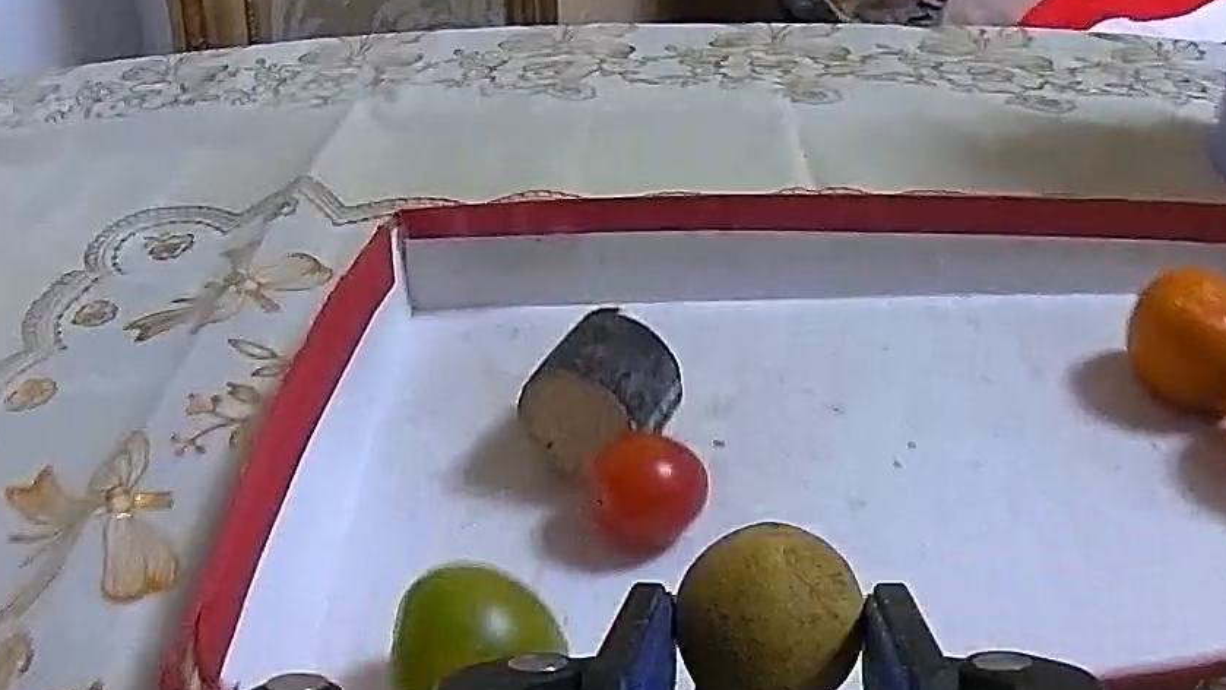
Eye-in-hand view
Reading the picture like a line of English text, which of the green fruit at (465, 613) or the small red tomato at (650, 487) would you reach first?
The green fruit.

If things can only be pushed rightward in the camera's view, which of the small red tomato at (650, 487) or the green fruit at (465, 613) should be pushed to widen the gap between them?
The small red tomato.

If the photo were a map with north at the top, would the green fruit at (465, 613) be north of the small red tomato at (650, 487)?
No.

